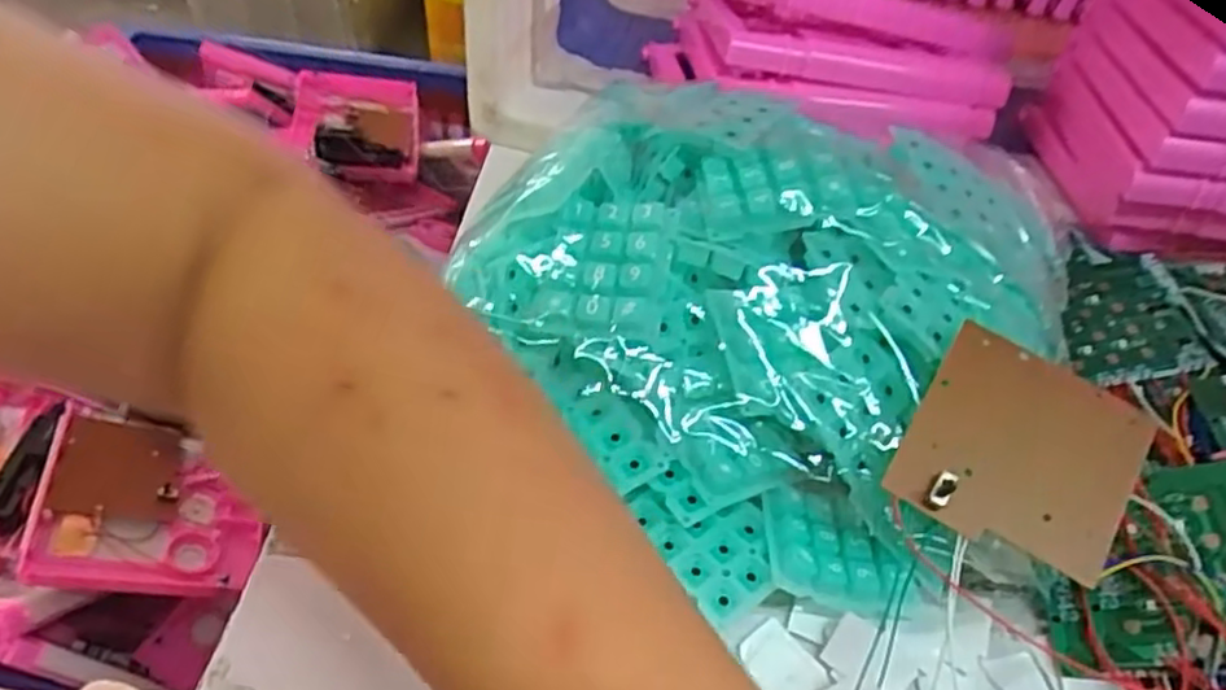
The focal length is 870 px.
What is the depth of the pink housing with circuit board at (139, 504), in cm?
57.9
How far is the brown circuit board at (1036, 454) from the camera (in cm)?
29.5
